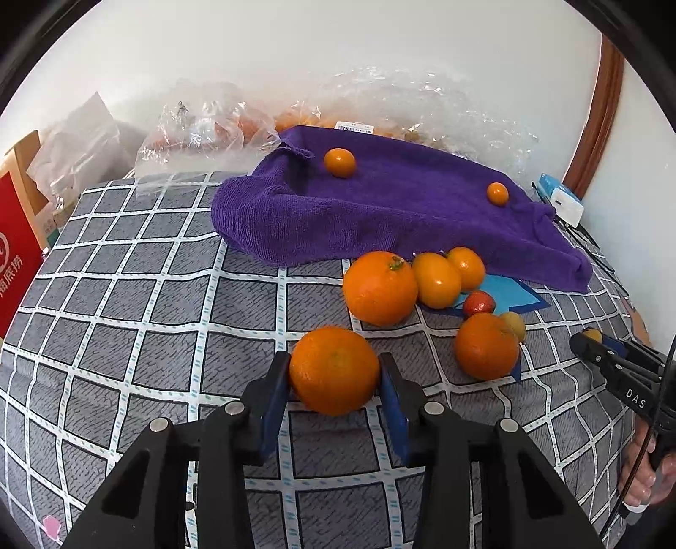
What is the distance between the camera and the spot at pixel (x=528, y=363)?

Maybe 14 cm.

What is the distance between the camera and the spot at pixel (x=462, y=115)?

Maybe 34 cm.

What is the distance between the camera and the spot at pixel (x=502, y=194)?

Maybe 27 cm.

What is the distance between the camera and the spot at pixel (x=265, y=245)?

Maybe 15 cm.

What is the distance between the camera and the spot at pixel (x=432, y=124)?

Maybe 35 cm.

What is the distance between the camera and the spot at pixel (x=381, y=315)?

Maybe 13 cm.

